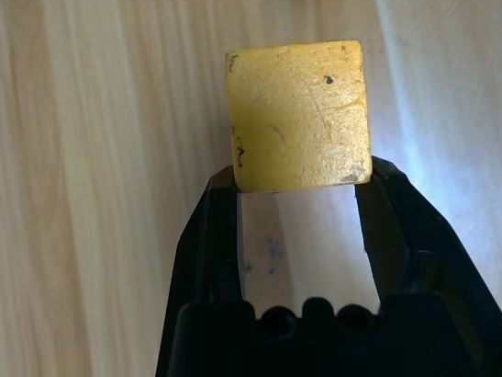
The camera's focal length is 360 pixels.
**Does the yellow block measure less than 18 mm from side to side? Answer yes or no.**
No.

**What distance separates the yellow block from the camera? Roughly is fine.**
97 mm.

